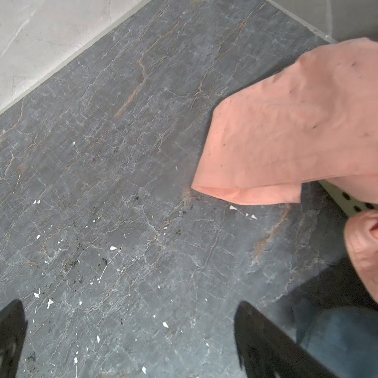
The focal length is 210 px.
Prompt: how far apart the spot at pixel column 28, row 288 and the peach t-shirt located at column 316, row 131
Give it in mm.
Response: About 375 millimeters

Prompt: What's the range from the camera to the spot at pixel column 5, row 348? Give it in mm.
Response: About 62 millimeters

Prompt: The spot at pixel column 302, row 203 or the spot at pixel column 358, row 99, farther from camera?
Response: The spot at pixel column 302, row 203

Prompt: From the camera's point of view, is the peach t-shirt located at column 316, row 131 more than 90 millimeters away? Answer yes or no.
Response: Yes

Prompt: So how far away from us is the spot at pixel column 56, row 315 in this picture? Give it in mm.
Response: About 243 millimeters

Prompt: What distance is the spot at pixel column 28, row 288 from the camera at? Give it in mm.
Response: About 251 millimeters

